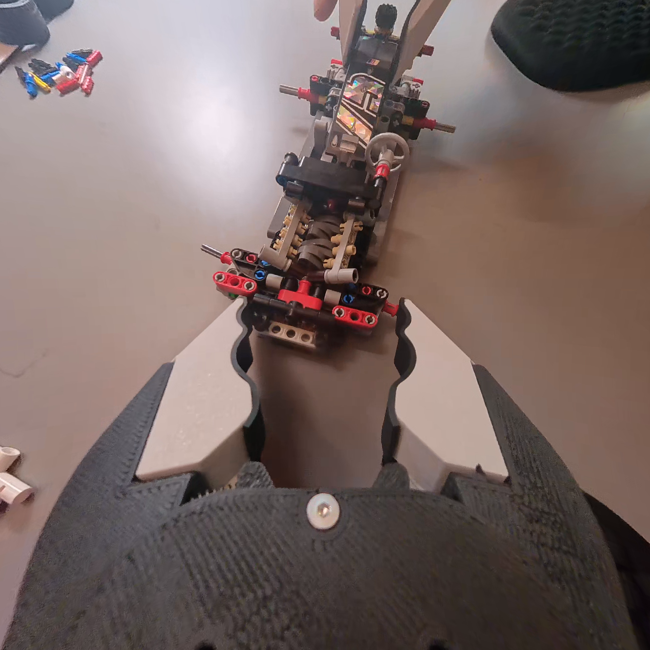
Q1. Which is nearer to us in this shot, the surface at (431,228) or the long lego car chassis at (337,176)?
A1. The long lego car chassis at (337,176)

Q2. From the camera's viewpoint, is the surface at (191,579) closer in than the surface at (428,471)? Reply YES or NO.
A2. YES

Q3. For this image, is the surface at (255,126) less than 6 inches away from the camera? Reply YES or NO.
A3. NO

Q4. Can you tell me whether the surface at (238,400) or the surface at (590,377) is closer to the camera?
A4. The surface at (238,400)

